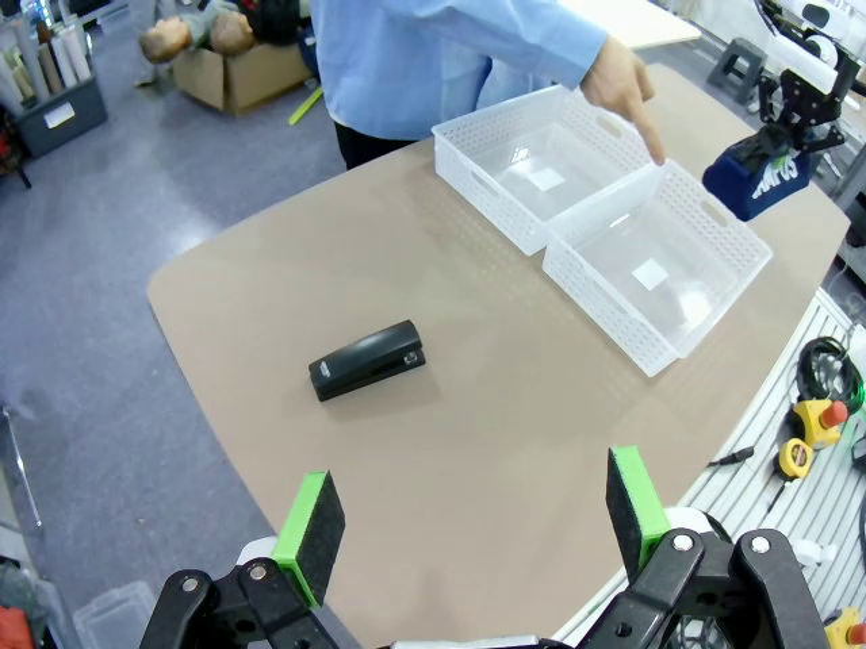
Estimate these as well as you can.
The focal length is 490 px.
In the real world, the longest dimension of the black stapler is about 11.4 cm.
